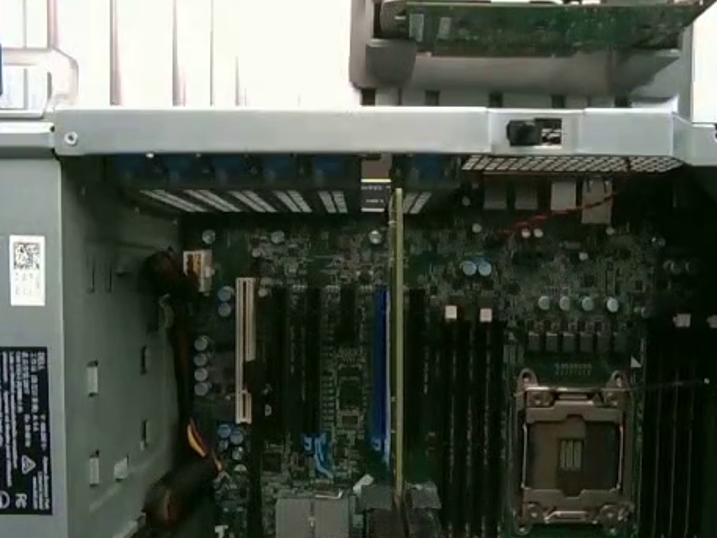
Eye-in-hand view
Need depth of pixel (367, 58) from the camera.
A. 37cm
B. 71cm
A
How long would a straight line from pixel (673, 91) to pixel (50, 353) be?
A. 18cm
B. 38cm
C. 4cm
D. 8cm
B
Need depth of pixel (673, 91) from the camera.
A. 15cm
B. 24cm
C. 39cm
C
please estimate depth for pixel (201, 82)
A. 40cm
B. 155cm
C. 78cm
A
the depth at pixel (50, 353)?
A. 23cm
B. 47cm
A
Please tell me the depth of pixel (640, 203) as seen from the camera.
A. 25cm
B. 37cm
B
